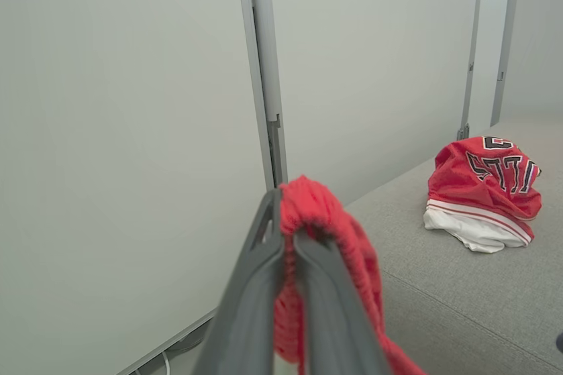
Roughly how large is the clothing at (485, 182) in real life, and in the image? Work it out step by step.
True span: about 18.3 cm
Edge pixels: (476, 251), (492, 137)
Span in pixels = sqrt((492 - 476)^2 + (251 - 137)^2) = 115 px
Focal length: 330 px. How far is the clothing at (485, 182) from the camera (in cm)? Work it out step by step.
Distance = focal length * true span / span in pixels = 330 * 18.3 / 115 = 52.5 cm
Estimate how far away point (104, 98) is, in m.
0.533
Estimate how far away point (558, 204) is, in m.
0.549
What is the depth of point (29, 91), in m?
0.465
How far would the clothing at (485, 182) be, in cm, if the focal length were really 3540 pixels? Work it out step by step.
Distance = focal length * true span / span in pixels = 3540 * 18.3 / 115 = 563.3 cm
